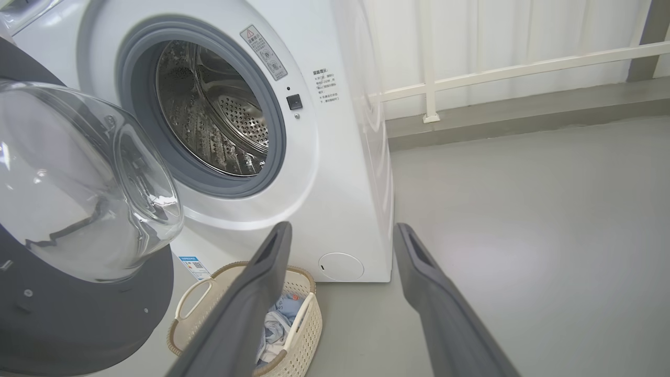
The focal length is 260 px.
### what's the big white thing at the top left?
a front-loading washing machine

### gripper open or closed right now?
The gripper is open, with a clear gap between the two fingers.

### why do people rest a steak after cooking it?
Resting lets the juices settle so less runs out when you cut it.

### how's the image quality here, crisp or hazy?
a bit hazy and soft

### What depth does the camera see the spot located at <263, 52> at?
0.375m

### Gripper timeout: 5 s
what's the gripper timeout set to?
5 s

